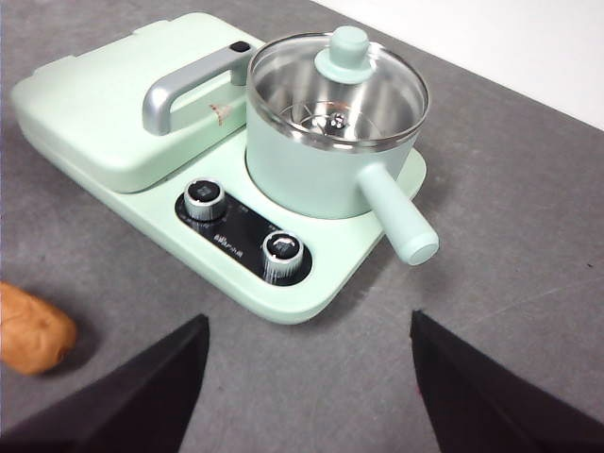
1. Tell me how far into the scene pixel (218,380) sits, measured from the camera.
33.6 cm, roughly.
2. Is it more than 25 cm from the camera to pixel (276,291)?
yes
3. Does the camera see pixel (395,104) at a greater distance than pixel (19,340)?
yes
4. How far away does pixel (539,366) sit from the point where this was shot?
Somewhere near 38.1 cm.
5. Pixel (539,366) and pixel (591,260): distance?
Best guess: 16.5 cm.
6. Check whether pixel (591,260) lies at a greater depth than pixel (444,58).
no
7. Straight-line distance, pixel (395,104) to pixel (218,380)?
Best guess: 28.6 cm.
